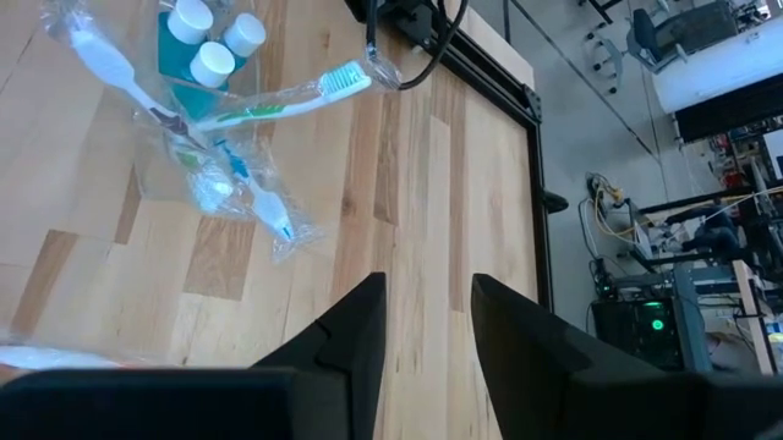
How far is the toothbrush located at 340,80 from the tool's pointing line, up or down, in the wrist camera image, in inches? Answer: Up by 2.1 in
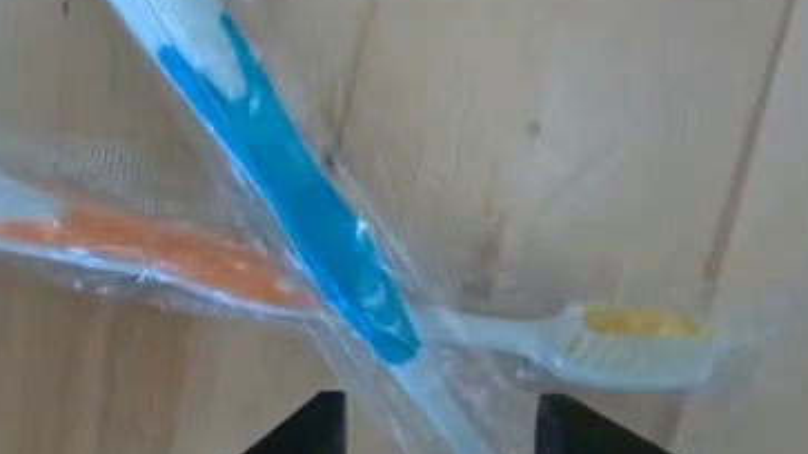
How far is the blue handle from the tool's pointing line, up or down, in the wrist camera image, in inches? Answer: Up by 1.7 in
